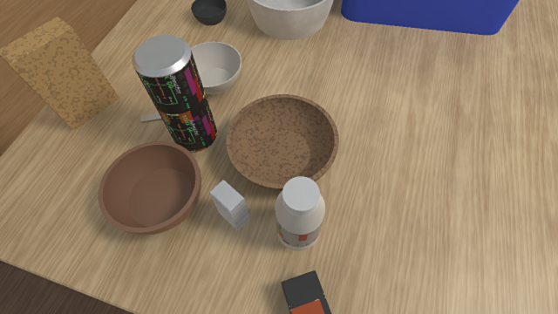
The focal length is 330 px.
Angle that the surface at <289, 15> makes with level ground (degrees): 87
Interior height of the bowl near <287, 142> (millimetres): 33
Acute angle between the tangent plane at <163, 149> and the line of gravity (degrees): 10
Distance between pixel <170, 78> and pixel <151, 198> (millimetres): 146
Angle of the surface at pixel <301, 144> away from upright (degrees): 90
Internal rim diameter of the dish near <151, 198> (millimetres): 94
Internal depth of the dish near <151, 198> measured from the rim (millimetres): 34
